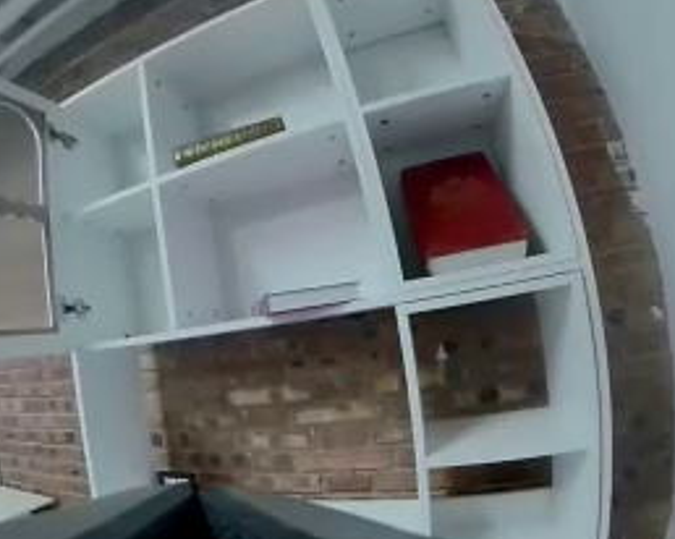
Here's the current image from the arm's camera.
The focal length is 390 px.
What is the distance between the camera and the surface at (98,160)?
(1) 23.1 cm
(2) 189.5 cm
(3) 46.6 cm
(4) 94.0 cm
4
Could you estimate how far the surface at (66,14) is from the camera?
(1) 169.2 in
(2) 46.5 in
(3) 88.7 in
2
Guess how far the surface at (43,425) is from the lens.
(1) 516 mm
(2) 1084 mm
2
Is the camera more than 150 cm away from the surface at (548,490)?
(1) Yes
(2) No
2
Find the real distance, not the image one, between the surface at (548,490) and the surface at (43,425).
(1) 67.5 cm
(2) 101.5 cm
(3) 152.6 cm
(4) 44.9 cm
3
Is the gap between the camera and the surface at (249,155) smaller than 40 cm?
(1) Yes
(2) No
2
